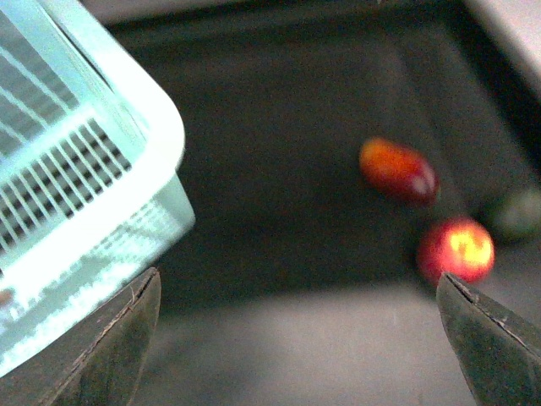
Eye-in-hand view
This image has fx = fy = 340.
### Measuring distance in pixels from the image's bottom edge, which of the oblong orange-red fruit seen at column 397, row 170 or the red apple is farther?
the oblong orange-red fruit

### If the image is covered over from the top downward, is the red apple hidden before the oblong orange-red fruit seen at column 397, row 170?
no

